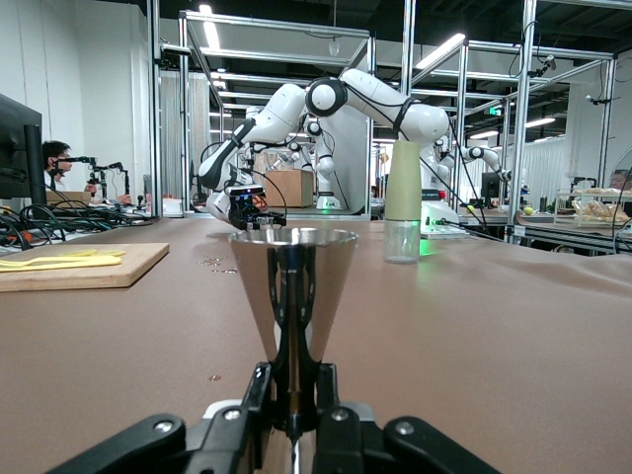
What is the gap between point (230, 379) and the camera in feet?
0.866

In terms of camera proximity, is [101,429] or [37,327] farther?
[37,327]

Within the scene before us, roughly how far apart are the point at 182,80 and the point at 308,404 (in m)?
2.439

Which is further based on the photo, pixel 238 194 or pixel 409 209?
pixel 238 194

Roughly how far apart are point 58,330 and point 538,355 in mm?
424

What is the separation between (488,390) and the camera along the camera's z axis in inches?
10.04

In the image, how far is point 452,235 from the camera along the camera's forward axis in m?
1.149

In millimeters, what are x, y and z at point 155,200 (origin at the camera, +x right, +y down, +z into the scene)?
(-763, -188, 1777)

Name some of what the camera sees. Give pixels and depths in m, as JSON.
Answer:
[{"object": "shiny metal cone cup", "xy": [292, 286], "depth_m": 0.124}]

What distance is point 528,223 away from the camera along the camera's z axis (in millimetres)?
1934

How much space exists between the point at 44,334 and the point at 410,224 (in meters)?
0.586

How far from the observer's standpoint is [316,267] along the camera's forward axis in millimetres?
125

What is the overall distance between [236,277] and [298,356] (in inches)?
18.50

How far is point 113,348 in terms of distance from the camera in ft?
1.030

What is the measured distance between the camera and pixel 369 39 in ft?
7.957

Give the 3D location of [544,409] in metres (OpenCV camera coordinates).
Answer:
(0.139, 0.104, 0.234)

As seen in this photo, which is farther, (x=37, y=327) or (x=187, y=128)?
(x=187, y=128)

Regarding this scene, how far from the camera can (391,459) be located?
0.344ft
